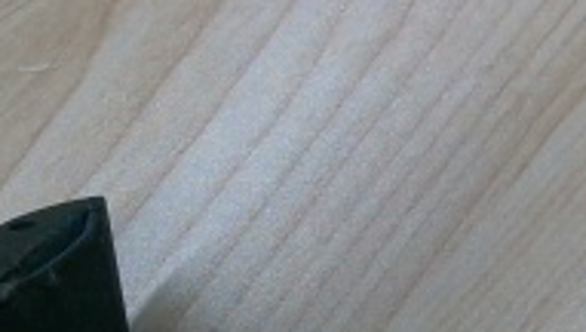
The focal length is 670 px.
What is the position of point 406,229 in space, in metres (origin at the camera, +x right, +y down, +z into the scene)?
(0.017, 0.009, 0.099)

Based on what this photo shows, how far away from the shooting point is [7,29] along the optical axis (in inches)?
5.02

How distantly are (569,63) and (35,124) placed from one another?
8.9cm

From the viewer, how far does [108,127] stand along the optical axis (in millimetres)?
114

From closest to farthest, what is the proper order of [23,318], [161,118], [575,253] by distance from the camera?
1. [23,318]
2. [575,253]
3. [161,118]

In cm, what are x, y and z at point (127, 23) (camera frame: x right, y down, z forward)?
(-2.8, -2.4, 12.5)

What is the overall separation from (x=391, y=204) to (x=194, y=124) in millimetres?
35

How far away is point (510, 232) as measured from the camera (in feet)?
0.315

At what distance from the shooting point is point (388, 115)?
109 mm

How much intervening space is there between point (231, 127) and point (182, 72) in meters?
0.014

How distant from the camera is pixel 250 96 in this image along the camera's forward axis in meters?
0.114

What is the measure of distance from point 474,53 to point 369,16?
1.9 cm

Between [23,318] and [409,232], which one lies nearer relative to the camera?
[23,318]

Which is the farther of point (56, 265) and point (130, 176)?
point (130, 176)

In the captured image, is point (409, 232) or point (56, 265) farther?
point (409, 232)

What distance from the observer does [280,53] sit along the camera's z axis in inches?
4.62

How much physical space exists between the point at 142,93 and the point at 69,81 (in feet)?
0.043

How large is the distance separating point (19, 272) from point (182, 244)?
0.034 m

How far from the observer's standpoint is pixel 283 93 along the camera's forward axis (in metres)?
0.113

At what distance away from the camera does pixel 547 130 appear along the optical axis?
0.103 metres

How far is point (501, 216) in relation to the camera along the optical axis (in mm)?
97

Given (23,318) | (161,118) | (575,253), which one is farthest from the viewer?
(161,118)

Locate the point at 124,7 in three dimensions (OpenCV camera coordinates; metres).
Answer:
(-0.029, -0.027, 0.127)
